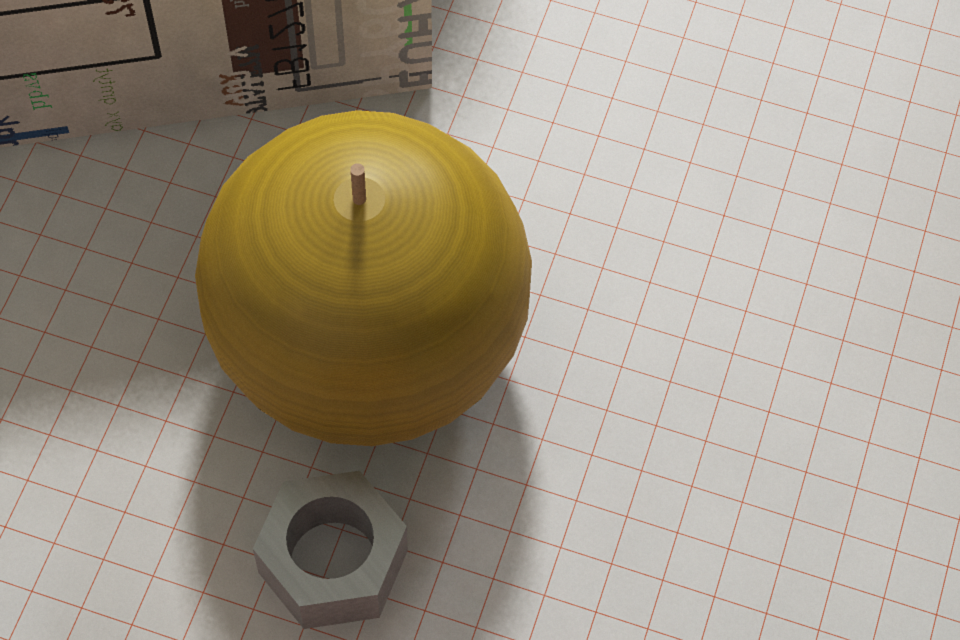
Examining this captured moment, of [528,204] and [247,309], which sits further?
[528,204]

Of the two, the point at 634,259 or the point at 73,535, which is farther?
the point at 634,259

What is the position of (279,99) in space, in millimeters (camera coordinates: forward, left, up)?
(434, 44, 48)

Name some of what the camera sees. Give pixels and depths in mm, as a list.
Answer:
- nut [316,510]: 386 mm

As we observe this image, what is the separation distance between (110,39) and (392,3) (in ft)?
0.191

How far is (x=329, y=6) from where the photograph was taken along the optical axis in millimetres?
408

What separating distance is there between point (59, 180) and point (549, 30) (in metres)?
0.115

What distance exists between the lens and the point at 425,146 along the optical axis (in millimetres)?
369

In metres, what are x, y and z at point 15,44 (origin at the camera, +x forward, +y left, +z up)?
(0.400, 0.094, 0.056)

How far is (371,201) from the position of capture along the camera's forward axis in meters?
0.358

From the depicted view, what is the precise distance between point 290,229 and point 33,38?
0.081 meters

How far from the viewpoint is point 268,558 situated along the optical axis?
375 millimetres

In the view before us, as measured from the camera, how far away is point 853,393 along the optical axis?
40.9 centimetres

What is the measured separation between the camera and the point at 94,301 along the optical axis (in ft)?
1.363

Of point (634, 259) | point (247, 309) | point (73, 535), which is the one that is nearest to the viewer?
point (247, 309)

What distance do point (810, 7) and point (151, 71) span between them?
0.496 feet

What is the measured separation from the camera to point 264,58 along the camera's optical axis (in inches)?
16.52

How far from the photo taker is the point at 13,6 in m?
0.390
